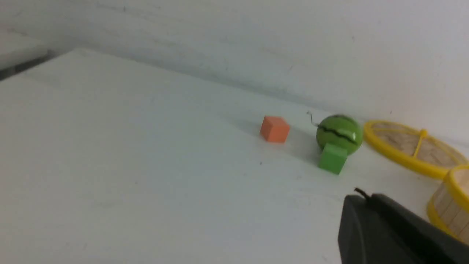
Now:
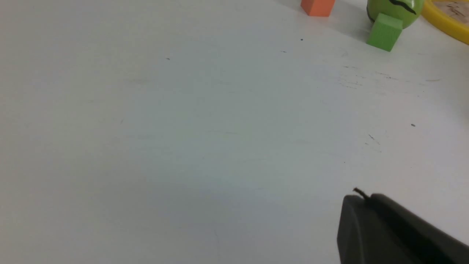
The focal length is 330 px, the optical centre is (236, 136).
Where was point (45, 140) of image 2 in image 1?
out of view
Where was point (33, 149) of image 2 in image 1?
out of view
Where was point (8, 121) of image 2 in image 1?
out of view
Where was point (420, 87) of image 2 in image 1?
hidden
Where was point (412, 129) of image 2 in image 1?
hidden
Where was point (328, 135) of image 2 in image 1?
out of view
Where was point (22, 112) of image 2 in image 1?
out of view
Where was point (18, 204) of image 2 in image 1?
out of view
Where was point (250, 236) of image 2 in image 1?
out of view
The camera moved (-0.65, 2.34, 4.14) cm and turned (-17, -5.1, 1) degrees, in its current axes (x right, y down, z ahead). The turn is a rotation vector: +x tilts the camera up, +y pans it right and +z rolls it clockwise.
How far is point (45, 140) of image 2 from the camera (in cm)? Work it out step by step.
Same point in image 1: out of view, so can't triangulate
Depth ≈ 24.4 cm
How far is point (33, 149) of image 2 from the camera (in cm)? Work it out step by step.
Same point in image 1: out of view, so can't triangulate
Depth ≈ 23.6 cm
